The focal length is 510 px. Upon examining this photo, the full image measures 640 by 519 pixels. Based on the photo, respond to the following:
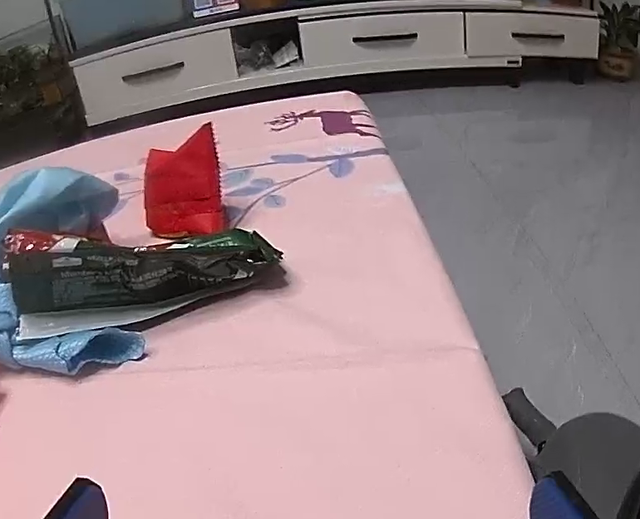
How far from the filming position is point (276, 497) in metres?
0.163

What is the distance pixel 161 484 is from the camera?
0.561ft

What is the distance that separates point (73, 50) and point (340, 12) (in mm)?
1020

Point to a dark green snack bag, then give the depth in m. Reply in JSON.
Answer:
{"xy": [140, 282], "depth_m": 0.240}

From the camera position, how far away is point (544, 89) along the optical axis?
5.981ft

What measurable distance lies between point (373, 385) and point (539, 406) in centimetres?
55.9

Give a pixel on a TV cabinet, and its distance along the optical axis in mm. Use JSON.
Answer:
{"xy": [331, 46], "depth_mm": 1726}

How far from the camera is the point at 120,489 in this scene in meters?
0.170

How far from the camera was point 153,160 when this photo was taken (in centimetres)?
32.9

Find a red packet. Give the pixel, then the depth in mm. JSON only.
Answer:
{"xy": [185, 183], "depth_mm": 303}

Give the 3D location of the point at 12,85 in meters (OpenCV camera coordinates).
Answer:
(-1.216, -0.742, 1.706)

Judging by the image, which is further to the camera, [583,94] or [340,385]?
[583,94]

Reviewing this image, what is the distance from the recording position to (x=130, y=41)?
163.3cm

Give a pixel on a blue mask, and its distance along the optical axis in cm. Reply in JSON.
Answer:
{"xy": [44, 203], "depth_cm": 24.7}

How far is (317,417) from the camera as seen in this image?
19.1cm

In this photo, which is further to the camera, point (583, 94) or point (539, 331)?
point (583, 94)

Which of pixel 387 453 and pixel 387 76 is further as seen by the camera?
pixel 387 76

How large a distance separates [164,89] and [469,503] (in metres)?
1.841

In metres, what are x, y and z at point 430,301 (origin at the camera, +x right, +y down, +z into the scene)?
(0.052, 0.019, 0.238)

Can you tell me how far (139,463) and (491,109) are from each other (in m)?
1.715

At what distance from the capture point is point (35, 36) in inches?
70.77
